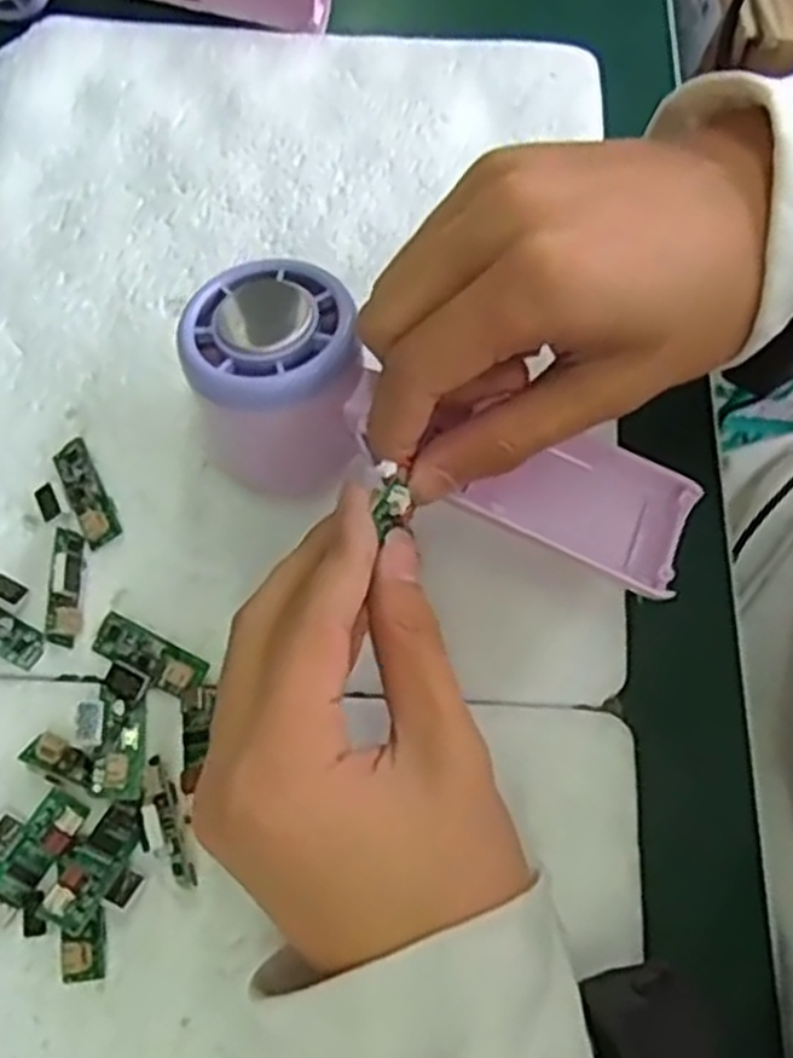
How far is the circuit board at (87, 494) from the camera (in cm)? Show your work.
Endpoints: (65, 444), (109, 542)
Actual size ≈ 3.7 cm
Size in the image = √((109 − 65)² + (542 − 444)²) = 107 px
Focal length ≈ 960 px
Depth = focal length × actual size / size in the image = 960 × 3.7 / 107 = 33.2 cm
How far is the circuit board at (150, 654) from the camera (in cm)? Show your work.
Endpoints: (99, 628), (202, 684)
Actual size ≈ 3.8 cm
Size in the image = √((202 − 99)² + (684 − 628)²) = 117 px
Depth = focal length × actual size / size in the image = 960 × 3.8 / 117 = 31.2 cm
